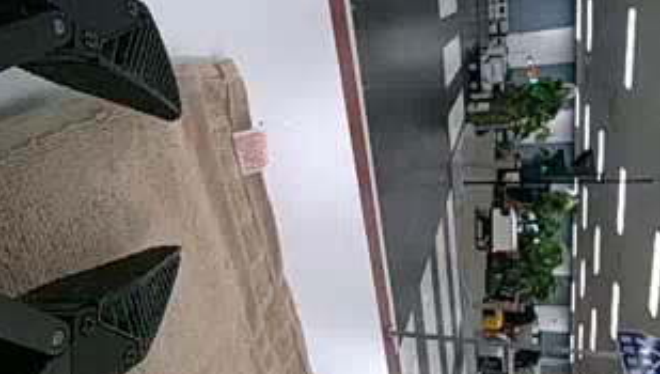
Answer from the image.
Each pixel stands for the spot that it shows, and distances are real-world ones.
**Question:** Kindly provide the distance between the spot at pixel <336, 133> and the spot at pixel <434, 48>.
**Answer:** Roughly 219.5 inches in a straight line.

**Question:** Is the spot at pixel <336, 133> more than 40 inches from where the picture was taken?
**Answer:** No.

**Question:** Camera-to-spot at pixel <434, 48> range?
**Answer:** The depth is 220.3 inches.

**Question:** Using depth, how far is the spot at pixel <295, 37> from the spot at pixel <359, 240>?
**Answer:** Approximately 8.5 inches.

**Question:** Is it more than 10 inches from the camera to the spot at pixel <114, 139>?
**Answer:** No.

**Question:** which one closer to camera, the spot at pixel <650, 208> or the spot at pixel <306, 255>?
**Answer:** The spot at pixel <306, 255> is nearer.

